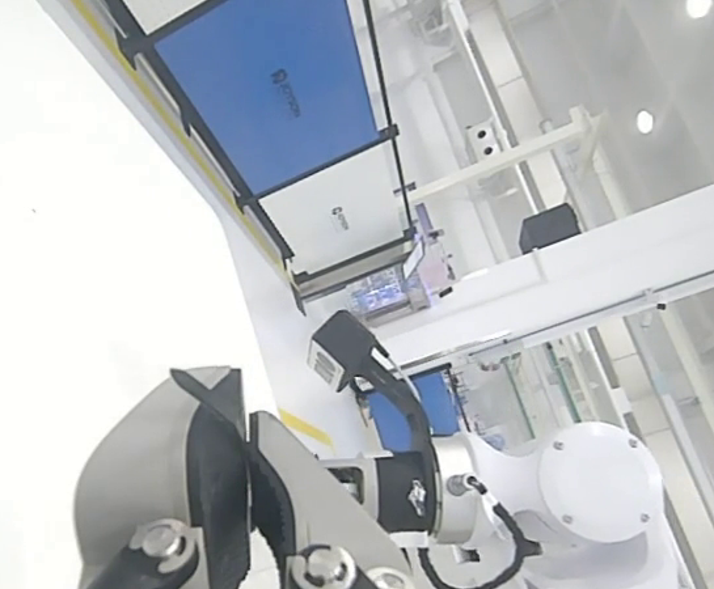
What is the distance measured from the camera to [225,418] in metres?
0.114

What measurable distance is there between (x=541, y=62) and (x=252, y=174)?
2951mm

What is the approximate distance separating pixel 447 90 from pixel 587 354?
2332 millimetres

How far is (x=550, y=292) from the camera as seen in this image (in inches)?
149.24

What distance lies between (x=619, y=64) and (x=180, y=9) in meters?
3.483

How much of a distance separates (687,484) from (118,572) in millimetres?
5482

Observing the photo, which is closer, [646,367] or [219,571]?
[219,571]

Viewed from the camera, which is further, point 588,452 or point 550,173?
point 550,173

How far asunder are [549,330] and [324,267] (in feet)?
5.045

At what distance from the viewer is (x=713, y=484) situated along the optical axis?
4.652m

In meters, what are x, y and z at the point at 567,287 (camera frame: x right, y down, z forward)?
(1.164, -0.014, 3.745)

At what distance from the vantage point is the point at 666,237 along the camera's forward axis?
3.536m

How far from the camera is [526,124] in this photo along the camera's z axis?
17.473 feet

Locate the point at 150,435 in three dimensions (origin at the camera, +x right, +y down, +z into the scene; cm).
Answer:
(-3.6, 2.5, 10.0)

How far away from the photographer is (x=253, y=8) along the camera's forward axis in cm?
245.7

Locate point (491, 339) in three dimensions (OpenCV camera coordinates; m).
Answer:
(0.816, 0.297, 3.948)

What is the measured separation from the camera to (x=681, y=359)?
472.3cm

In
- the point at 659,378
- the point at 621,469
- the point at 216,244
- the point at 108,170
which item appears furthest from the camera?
the point at 659,378

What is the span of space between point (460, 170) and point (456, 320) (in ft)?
4.686

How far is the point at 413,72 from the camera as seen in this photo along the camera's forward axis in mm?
5191

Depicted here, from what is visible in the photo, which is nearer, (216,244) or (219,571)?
(219,571)

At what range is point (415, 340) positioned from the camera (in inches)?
162.37

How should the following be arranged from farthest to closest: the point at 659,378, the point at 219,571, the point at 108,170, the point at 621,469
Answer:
the point at 659,378, the point at 108,170, the point at 621,469, the point at 219,571
